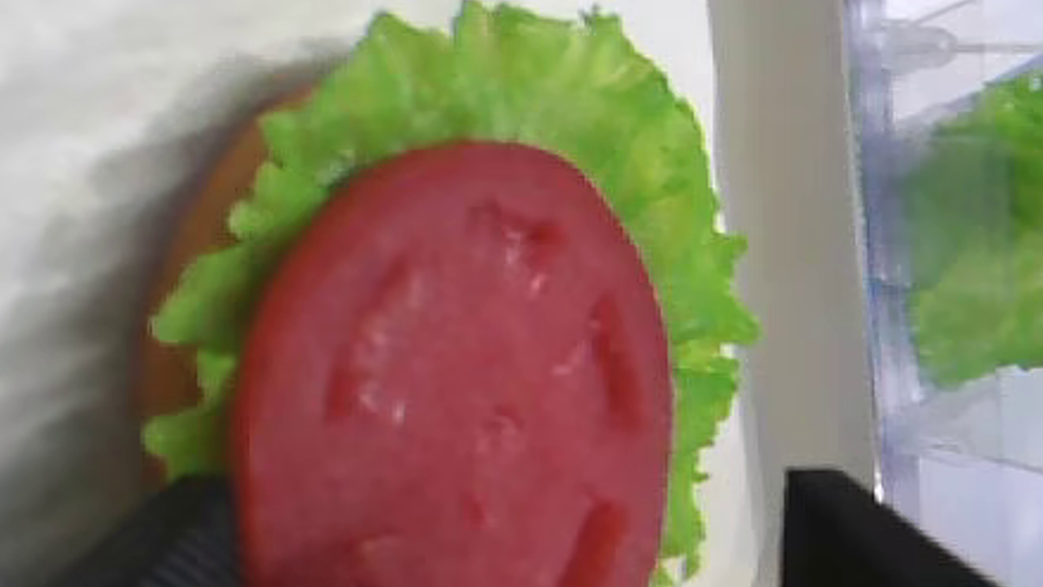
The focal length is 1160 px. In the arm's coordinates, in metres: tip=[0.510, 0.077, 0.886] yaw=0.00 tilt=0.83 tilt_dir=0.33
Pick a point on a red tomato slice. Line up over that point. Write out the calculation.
Red tomato slice: at (450, 445)
Spot straight below the gripper: (348, 499)
Offset right in the image ≈ 0.017 m
Offset up in the image ≈ 0.003 m
Image right, in the arm's axes = (cos(yaw), sin(yaw)) = (cos(0.00), sin(0.00)) = (1.000, 0.000)
Image up, in the arm's axes = (-sin(yaw), cos(yaw)) = (0.000, 1.000)
Move = offset right × image right + offset up × image up = 0.017 × (1.000, 0.000) + 0.003 × (0.000, 1.000) = (0.017, 0.003) m
Goal = tip + move = (0.510, 0.077) + (0.017, 0.003) = (0.527, 0.080) m
Length of the move = √(0.017² + 0.003²) = 0.017 m
Already lined up (within 0.02 m)? 0.017 < 0.02, so yes
